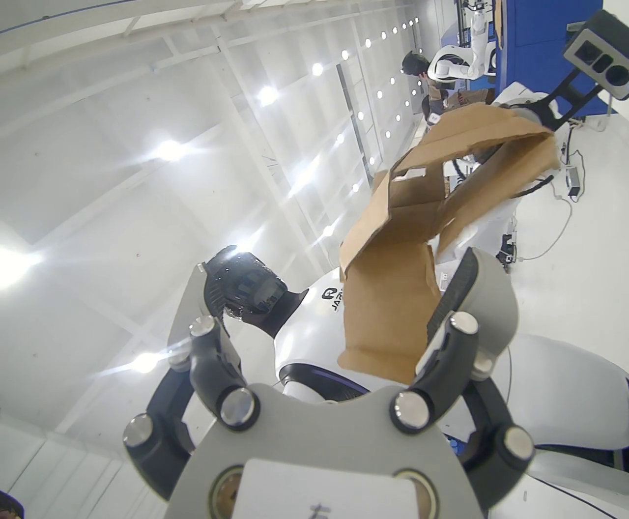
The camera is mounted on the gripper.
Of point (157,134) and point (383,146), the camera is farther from point (383,146).
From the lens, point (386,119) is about 22.3ft away.
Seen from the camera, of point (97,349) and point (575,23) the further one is point (97,349).
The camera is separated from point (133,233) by 10.4ft.
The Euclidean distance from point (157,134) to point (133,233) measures 4.8ft.
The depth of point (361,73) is 19.7ft.
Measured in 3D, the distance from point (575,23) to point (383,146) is 21.3ft.
